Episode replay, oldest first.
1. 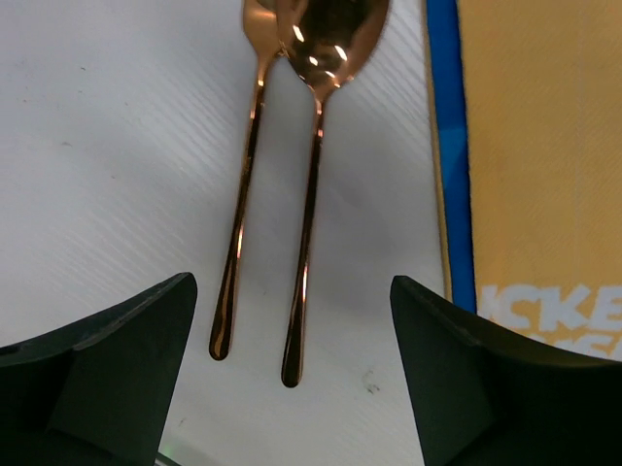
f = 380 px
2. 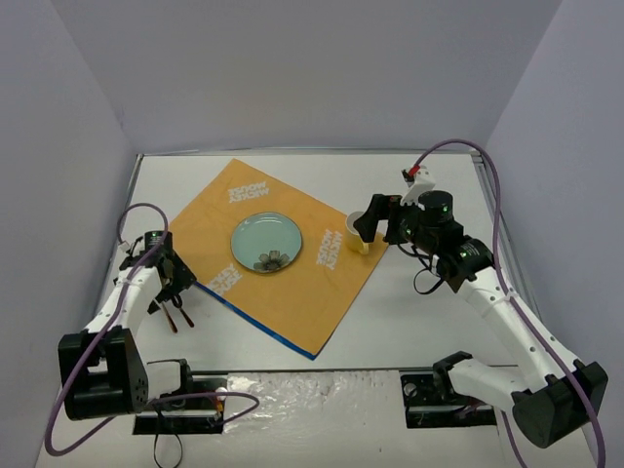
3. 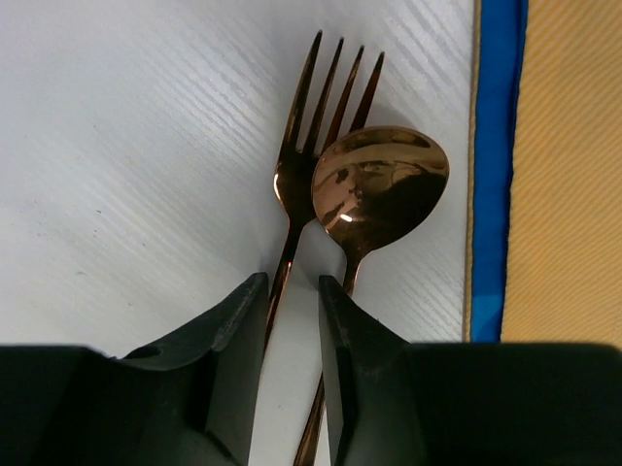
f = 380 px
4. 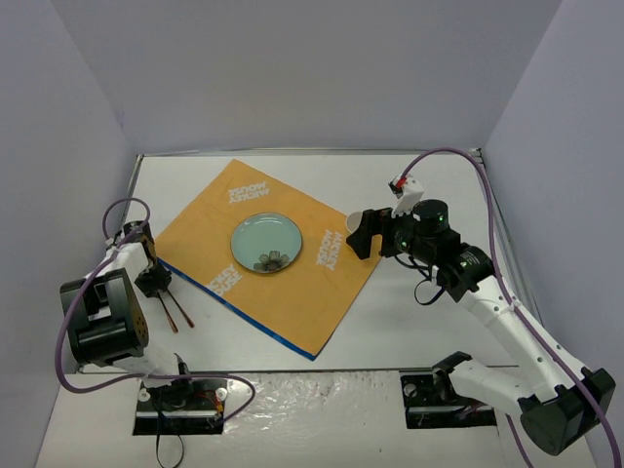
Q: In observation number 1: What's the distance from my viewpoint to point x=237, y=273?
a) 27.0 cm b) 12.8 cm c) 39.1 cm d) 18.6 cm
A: d
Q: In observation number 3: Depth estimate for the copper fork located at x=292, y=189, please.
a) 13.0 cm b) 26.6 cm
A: a
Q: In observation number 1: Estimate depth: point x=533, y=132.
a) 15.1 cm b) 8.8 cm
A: a
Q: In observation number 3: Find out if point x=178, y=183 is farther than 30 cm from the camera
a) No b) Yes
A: a
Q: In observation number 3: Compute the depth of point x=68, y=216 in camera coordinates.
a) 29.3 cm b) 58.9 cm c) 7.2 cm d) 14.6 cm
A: d
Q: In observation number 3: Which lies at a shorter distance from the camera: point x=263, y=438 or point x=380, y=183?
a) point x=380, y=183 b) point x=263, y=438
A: a
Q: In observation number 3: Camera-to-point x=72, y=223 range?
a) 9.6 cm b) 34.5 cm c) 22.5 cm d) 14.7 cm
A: d
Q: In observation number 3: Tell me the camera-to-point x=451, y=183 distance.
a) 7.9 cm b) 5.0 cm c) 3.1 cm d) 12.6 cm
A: d
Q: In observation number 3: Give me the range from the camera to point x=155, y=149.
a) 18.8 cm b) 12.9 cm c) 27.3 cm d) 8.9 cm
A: b
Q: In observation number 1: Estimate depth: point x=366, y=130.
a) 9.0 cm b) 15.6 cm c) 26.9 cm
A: b
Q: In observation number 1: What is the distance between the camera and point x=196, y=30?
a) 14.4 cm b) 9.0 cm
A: a
